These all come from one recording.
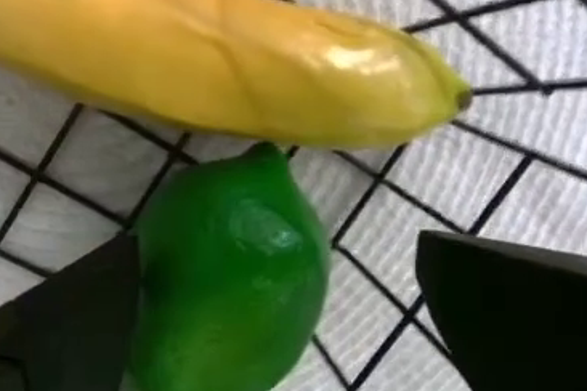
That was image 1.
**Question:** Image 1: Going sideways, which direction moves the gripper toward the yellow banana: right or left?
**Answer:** Left

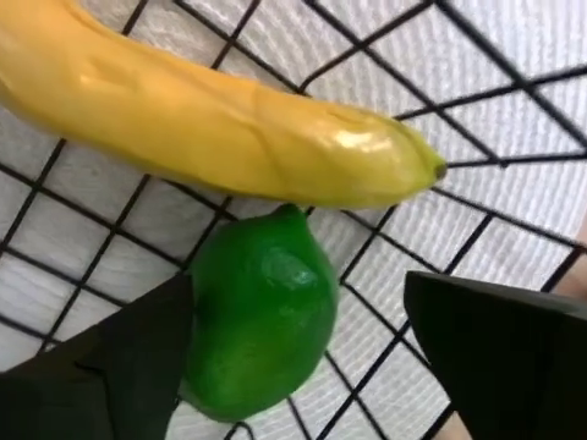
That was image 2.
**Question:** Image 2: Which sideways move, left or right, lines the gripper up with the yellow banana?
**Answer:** Left

